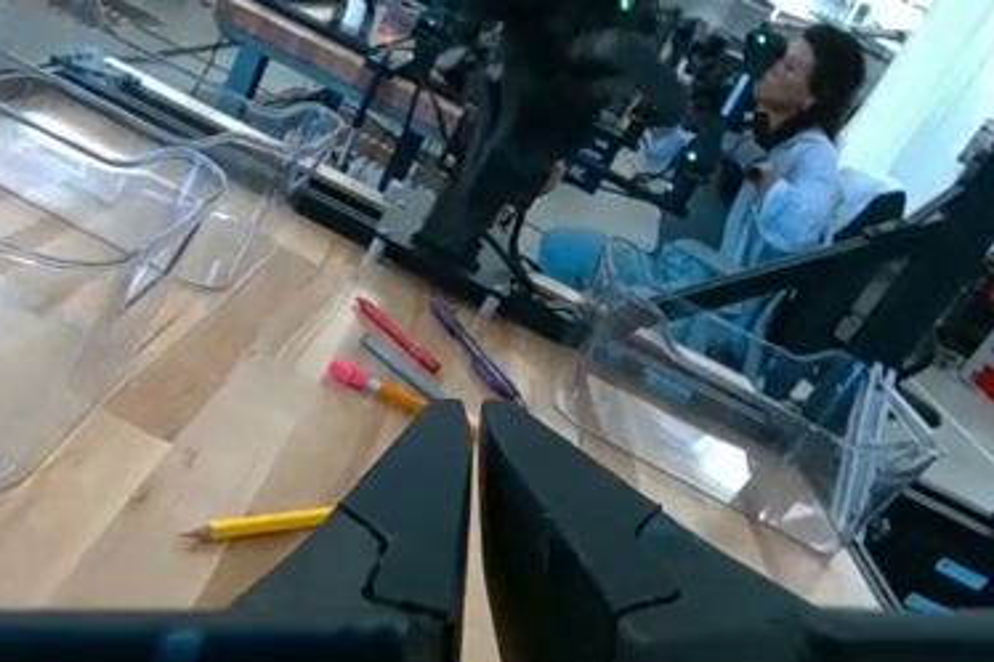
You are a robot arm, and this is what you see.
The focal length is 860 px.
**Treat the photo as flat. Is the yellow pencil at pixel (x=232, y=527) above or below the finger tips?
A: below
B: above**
A

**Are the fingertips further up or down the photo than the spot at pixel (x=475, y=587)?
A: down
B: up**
B

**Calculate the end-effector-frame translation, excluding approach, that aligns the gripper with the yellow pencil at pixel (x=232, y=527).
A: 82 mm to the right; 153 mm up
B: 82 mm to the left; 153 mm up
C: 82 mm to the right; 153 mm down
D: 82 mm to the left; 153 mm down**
D

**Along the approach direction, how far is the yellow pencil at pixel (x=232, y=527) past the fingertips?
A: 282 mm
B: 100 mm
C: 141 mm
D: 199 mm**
D

